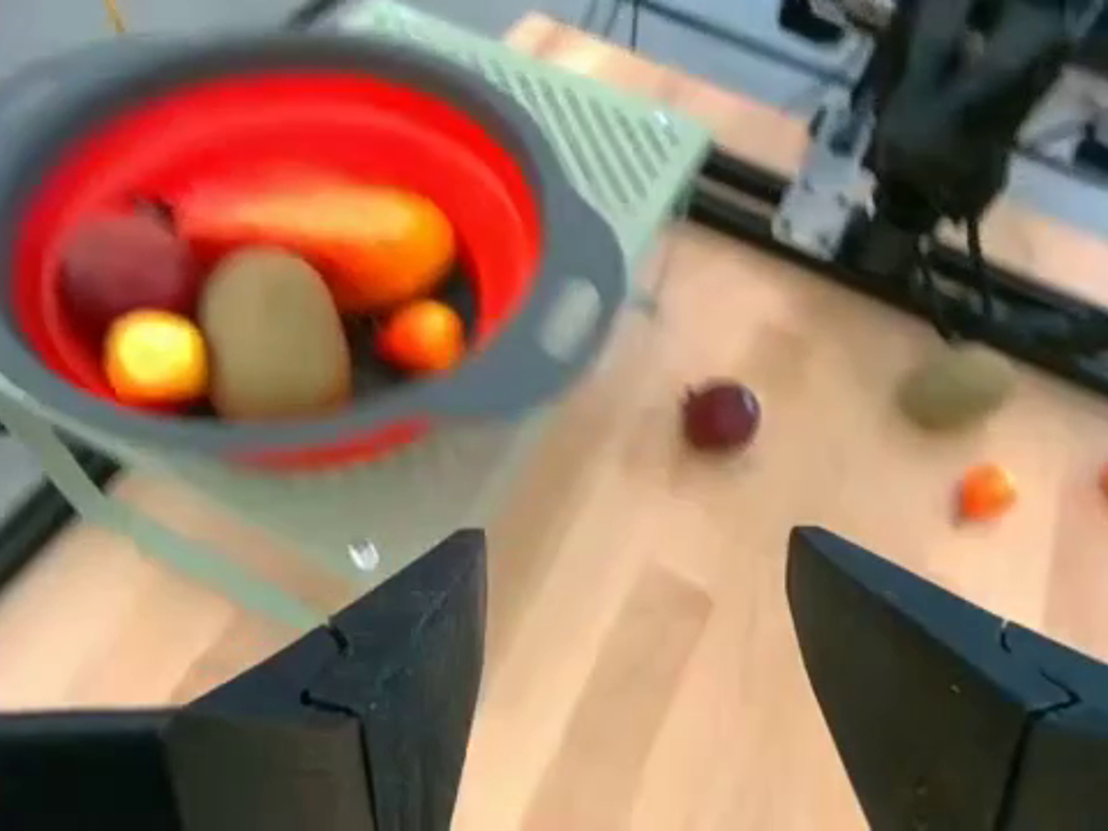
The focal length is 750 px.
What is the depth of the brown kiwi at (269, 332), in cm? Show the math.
Physical size ≈ 4.4 cm
Opposite edges: (209, 343), (341, 321)
Apparent size = √((341 − 209)² + (343 − 321)²) = 134 px
Distance from the camera = focal length × physical size / apparent size = 750 × 4.4 / 134 = 24.6 cm
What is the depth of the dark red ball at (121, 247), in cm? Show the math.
Physical size ≈ 3.1 cm
Opposite edges: (114, 215), (134, 307)
Apparent size = √((134 − 114)² + (307 − 215)²) = 94 px
Distance from the camera = focal length × physical size / apparent size = 750 × 3.1 / 94 = 24.7 cm
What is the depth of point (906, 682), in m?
0.075
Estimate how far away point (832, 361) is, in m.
0.532
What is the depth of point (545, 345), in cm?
22.8
